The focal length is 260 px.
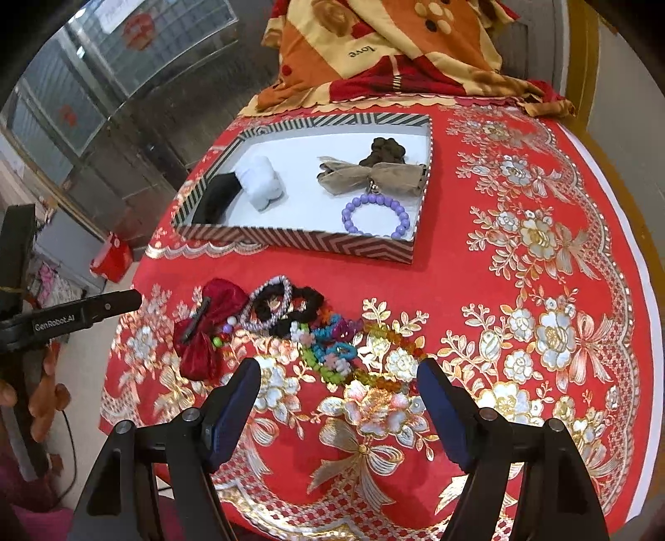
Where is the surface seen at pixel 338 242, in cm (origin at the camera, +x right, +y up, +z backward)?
(0.4, 4.7, -22.5)

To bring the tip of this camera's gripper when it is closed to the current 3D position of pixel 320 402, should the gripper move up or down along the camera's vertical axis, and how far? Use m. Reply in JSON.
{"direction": "down", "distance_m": 0.050}

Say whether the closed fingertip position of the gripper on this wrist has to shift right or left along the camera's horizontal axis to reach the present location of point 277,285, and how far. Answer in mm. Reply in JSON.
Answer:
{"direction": "left", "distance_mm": 56}

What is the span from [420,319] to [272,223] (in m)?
0.199

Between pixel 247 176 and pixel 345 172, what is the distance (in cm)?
13.1

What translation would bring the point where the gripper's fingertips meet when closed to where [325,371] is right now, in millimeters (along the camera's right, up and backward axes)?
(-8, -22, -63)

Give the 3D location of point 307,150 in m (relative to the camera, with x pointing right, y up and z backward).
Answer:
(-0.042, 0.220, -0.344)

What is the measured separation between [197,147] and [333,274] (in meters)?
1.111

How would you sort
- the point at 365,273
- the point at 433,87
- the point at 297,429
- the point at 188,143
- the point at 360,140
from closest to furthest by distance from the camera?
the point at 297,429, the point at 365,273, the point at 360,140, the point at 433,87, the point at 188,143

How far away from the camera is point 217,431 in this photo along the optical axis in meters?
0.069

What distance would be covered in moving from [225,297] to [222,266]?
7.2cm

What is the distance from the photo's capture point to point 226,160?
0.369 m

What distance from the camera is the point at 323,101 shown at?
16.33 inches

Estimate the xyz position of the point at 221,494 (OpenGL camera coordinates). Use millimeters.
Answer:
(-108, -190, -171)

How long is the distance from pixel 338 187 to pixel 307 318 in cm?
15.7

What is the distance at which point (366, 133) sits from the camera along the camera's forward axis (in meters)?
0.328

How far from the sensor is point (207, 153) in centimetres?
43.5

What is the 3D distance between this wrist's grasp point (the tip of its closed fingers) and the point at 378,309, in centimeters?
9.7

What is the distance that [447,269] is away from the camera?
215mm

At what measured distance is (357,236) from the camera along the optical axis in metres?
0.206

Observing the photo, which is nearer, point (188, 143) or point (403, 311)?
point (403, 311)

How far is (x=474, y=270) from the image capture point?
207 millimetres

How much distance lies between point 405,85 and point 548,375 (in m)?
0.525

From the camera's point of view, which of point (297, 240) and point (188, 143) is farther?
point (188, 143)

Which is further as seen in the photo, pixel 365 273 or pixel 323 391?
pixel 365 273

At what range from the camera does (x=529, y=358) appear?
161 mm

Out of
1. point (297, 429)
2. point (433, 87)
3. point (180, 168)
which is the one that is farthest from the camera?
point (180, 168)
